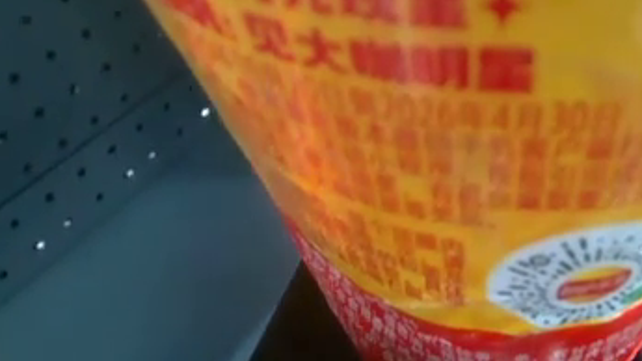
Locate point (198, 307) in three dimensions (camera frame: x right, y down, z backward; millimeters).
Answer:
(-73, 78, -389)

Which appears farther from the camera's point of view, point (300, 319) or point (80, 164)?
point (80, 164)

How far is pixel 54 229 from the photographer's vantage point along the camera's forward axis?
0.42 m

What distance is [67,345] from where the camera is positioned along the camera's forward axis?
383 millimetres

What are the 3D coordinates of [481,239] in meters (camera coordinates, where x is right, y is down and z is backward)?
(0.012, 0.004, -0.046)

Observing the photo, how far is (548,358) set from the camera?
0.06m

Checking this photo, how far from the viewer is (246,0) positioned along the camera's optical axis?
0.125 ft

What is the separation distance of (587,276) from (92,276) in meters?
0.40

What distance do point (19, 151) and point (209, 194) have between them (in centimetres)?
11.6

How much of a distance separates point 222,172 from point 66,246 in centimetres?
11.1

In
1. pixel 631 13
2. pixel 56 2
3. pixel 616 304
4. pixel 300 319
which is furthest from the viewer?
pixel 56 2

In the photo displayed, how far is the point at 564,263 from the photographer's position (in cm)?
4.7

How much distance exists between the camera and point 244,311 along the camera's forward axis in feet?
1.25

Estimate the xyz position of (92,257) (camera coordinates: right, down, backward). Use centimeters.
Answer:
(-14.5, 5.0, -42.2)

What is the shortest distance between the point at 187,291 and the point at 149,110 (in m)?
0.13

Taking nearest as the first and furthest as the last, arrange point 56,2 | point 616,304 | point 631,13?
point 631,13, point 616,304, point 56,2

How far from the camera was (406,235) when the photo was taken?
48 millimetres

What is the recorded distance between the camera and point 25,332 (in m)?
0.39

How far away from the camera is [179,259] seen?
0.41 meters

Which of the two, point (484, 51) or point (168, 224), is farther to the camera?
point (168, 224)

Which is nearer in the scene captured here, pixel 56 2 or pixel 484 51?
pixel 484 51

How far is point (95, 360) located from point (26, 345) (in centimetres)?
4.2

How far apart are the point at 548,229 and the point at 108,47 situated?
15.74 inches
